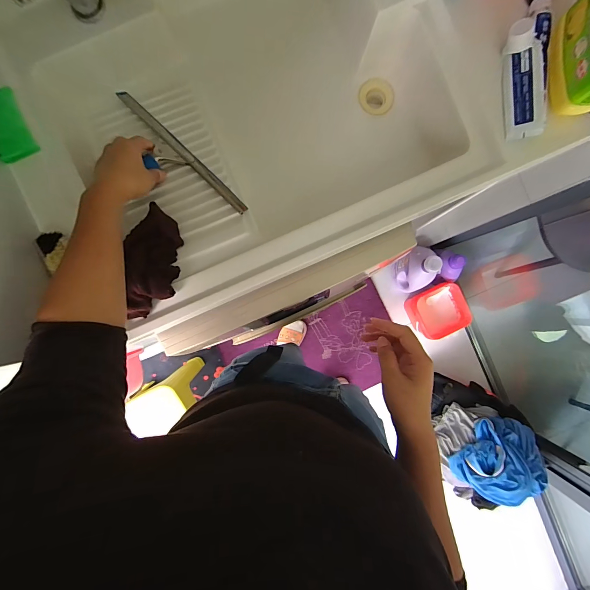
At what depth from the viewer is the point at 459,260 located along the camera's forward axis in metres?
1.307

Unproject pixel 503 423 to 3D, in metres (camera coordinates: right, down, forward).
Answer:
(0.863, 0.534, 1.244)

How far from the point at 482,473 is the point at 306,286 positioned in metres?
1.121

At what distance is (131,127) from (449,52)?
0.575 meters

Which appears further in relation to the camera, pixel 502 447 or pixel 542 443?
pixel 542 443

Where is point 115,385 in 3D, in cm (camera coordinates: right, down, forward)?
(-18.7, 9.6, 32.6)

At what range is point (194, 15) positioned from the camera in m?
0.650

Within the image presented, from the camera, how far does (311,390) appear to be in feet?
1.632

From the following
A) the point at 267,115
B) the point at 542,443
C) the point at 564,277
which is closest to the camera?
the point at 267,115

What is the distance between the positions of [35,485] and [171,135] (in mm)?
569

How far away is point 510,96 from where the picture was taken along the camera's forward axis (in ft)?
1.715

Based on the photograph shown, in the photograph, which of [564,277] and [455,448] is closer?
[455,448]

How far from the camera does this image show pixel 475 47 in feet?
1.775

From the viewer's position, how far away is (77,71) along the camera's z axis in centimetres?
59.2

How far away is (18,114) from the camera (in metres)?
0.518

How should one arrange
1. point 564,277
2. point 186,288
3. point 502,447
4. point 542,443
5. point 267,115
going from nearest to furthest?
point 186,288 → point 267,115 → point 502,447 → point 542,443 → point 564,277

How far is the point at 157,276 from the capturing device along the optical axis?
20.12 inches

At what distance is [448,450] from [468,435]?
107mm

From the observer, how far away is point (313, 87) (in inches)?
29.56

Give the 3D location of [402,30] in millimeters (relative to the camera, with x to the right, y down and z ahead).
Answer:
(192, -467, 590)

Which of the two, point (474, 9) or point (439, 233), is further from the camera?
point (439, 233)

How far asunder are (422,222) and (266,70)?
2.797 ft

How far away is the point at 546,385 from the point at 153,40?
75.65 inches
